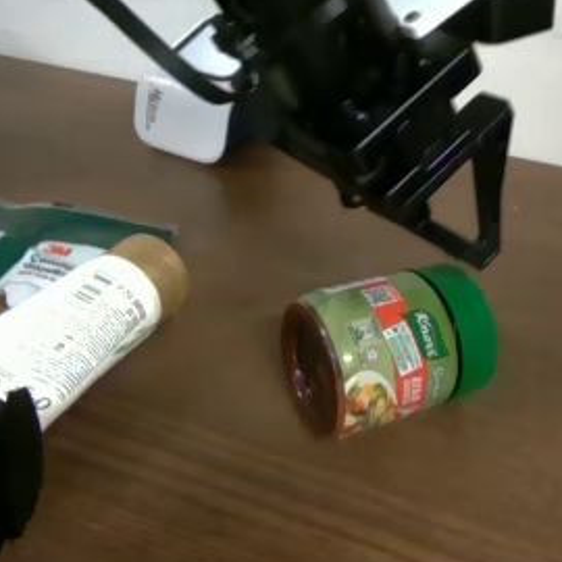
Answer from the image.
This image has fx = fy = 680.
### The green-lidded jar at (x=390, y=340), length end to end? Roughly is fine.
4 in

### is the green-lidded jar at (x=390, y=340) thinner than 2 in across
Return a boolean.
false

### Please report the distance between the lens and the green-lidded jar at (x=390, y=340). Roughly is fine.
12 in

